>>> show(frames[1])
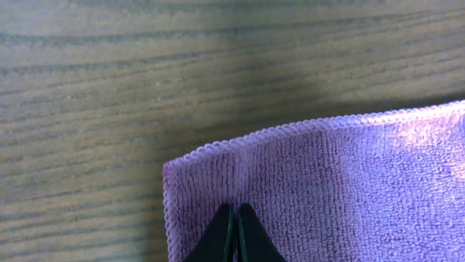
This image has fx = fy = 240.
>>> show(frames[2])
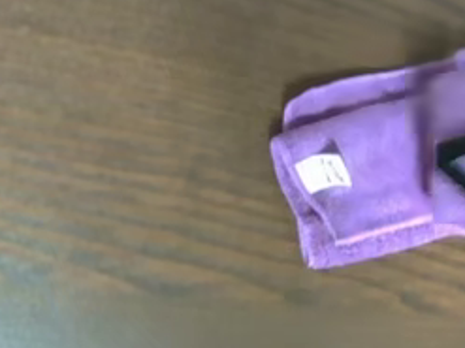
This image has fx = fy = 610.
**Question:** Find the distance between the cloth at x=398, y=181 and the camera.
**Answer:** 0.388 m.

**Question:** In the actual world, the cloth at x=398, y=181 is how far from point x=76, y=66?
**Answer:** 0.210 m.

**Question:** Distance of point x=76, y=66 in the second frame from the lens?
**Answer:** 0.368 m.

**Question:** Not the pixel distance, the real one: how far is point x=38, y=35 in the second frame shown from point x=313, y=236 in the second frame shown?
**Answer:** 0.203 m.

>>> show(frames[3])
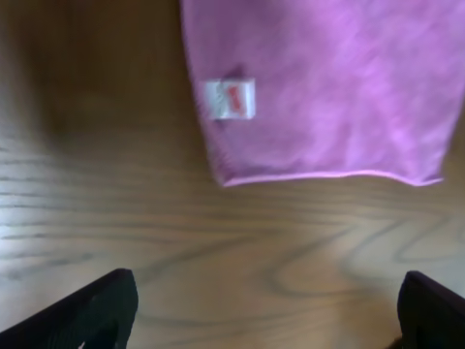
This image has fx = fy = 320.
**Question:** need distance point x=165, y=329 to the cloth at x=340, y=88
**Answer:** 0.207 m.

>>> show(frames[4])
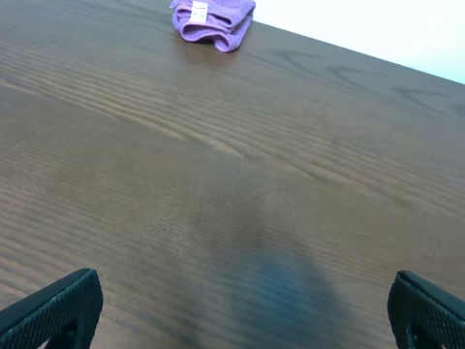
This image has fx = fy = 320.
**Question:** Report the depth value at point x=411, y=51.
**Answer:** 0.545 m.

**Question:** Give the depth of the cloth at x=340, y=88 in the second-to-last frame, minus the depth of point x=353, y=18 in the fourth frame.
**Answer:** -0.315 m.

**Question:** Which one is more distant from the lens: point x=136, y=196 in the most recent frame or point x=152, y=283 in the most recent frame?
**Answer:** Point x=136, y=196 in the most recent frame.

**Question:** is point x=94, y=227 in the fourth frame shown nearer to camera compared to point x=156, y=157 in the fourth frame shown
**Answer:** Yes.

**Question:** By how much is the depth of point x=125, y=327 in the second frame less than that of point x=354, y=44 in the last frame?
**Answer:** 0.201 m.

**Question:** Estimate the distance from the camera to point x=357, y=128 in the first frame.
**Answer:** 0.099 m.

